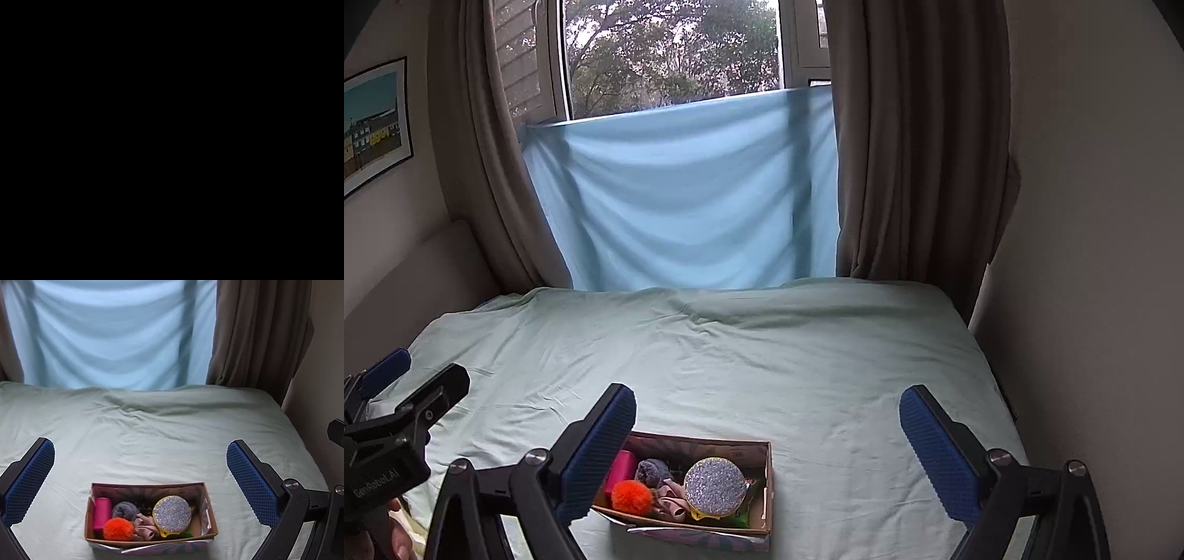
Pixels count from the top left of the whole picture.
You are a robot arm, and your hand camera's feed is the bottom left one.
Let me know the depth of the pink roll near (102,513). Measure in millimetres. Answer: 481 mm
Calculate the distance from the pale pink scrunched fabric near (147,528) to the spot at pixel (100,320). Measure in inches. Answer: 39.1 in
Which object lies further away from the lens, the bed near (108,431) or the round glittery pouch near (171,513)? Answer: the bed
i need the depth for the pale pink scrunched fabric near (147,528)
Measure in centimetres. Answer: 48.0 cm
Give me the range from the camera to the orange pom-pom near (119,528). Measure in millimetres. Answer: 422 mm
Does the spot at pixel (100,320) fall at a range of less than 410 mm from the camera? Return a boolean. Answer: false
